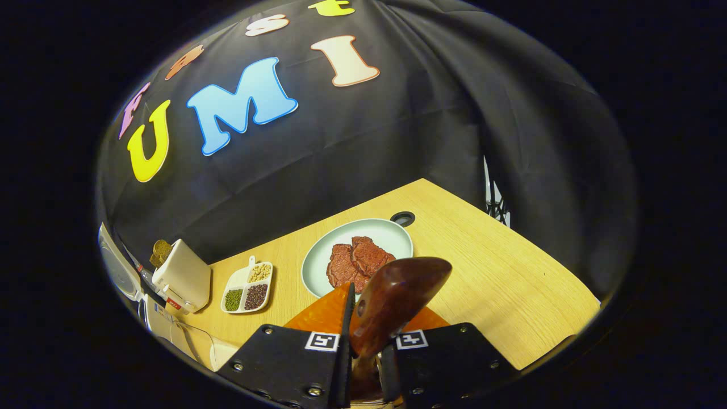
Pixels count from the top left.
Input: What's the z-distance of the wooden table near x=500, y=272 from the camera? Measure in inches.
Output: 7
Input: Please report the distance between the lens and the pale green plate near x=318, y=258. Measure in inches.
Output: 13
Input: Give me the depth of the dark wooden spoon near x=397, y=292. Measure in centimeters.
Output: 5
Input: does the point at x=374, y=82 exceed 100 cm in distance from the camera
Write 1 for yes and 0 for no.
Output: 0
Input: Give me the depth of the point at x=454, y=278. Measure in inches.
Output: 9
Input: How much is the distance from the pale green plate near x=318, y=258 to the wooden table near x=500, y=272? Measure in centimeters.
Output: 31
